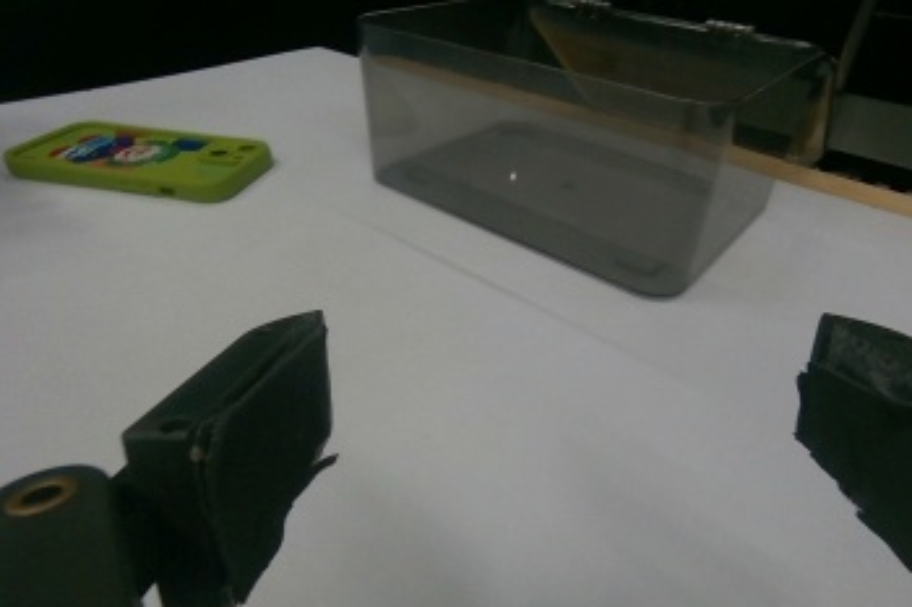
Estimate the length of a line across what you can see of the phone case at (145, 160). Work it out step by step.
Actual span ≈ 15.8 cm
Endpoints: (23, 145), (258, 174)
Apparent span = √((258 - 23)² + (174 - 145)²) = 237 px
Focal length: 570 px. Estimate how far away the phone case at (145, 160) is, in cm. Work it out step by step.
Distance = focal length · actual span / apparent span = 570 · 15.8 / 237 = 38.0 cm
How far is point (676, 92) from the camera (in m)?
0.399
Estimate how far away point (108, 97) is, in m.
0.492
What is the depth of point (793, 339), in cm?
26.4
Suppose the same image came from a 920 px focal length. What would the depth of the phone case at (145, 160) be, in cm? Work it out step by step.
Distance = focal length · actual span / apparent span = 920 · 15.8 / 237 = 61.3 cm
